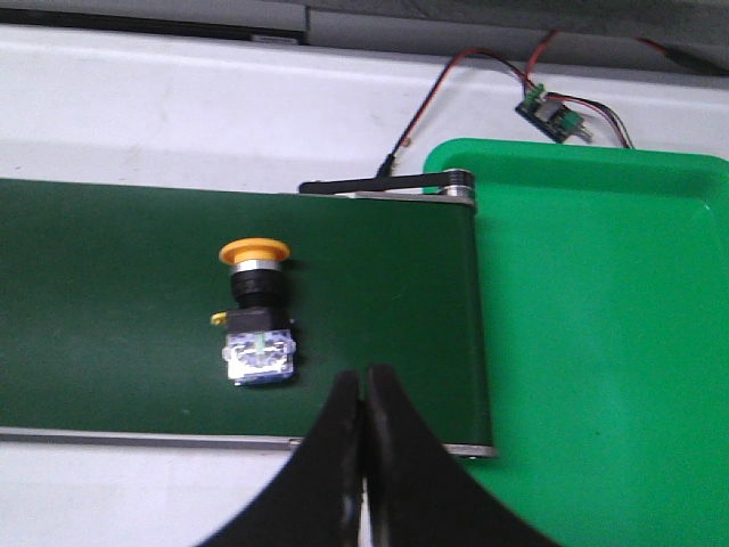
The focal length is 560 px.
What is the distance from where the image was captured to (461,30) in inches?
18.39

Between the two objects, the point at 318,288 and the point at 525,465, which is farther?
the point at 525,465

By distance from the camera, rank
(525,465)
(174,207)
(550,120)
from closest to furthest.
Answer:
(174,207) < (525,465) < (550,120)

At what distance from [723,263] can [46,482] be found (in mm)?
491

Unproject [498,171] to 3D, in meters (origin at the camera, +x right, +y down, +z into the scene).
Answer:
(0.105, -0.068, 0.429)

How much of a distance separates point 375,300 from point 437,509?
0.856 ft

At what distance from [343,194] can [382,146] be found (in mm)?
107

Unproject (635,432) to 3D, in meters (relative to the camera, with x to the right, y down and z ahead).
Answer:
(0.181, 0.114, 0.374)

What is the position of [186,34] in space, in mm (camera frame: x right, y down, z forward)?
(-149, -192, 481)

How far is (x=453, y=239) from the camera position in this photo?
13.55 inches

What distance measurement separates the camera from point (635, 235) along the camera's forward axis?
17.10 inches

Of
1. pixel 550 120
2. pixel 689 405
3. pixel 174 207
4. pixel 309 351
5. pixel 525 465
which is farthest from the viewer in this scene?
pixel 550 120

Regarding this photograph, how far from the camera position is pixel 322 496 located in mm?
69

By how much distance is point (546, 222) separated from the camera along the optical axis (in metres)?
0.43

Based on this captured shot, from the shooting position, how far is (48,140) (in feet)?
1.39

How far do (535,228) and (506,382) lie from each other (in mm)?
123

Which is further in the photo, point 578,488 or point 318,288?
point 578,488

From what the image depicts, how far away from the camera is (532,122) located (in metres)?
0.47

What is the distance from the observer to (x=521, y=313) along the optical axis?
0.40 metres

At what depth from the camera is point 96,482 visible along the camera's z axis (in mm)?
340

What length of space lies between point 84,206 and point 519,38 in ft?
1.19

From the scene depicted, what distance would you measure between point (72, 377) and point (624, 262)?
0.38m

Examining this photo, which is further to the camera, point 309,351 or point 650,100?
point 650,100
